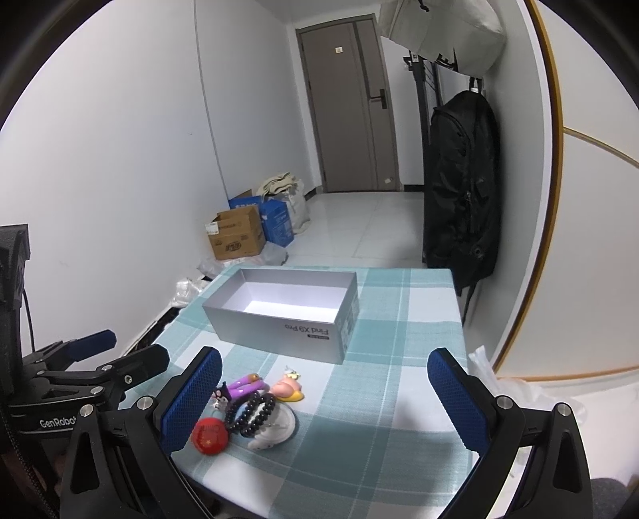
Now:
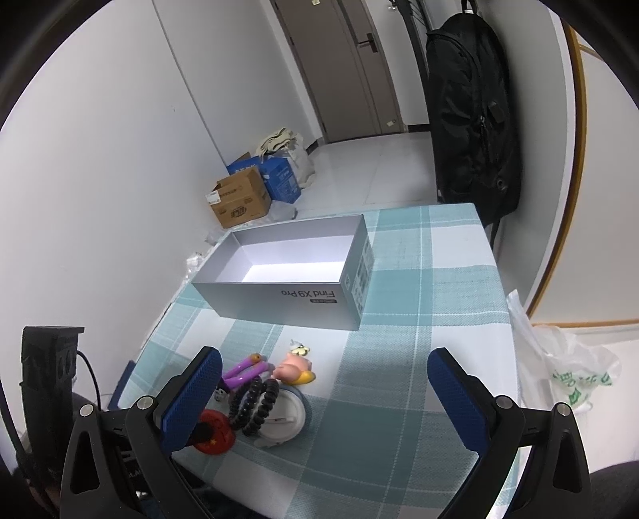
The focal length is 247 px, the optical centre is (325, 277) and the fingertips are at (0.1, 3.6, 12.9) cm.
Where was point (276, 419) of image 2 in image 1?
[270, 425]
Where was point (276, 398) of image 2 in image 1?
[272, 409]
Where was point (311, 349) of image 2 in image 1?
[301, 375]
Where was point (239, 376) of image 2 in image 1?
[238, 389]
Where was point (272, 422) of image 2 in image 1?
[266, 427]
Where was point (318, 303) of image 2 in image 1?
[314, 338]
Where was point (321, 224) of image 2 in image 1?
[320, 275]
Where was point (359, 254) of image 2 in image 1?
[349, 304]
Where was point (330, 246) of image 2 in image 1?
[326, 294]
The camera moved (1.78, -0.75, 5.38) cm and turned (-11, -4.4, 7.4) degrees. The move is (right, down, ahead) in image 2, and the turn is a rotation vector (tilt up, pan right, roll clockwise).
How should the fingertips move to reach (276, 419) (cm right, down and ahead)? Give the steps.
Same point in image 1: (270, 425)
Lens distortion: too large to triangulate
Estimated depth ≈ 15.5 cm
Right of the camera ≈ -3.6 cm
Down from the camera ≈ 10.3 cm
From the fingertips = (right, down, depth) - fingertips = (-3.6, 10.3, 15.5) - (0.1, 3.6, 12.9) = (-3.7, 6.7, 2.6) cm
Between the fingers? no
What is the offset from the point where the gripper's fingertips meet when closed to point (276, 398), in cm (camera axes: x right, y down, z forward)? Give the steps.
Same point in image 1: (272, 409)
Lens distortion: too large to triangulate
Estimated depth ≈ 15.6 cm
Right of the camera ≈ -3.5 cm
Down from the camera ≈ 8.5 cm
From the fingertips = (right, down, depth) - fingertips = (-3.5, 8.5, 15.6) - (0.1, 3.6, 12.9) = (-3.6, 4.9, 2.7) cm
Between the fingers? no
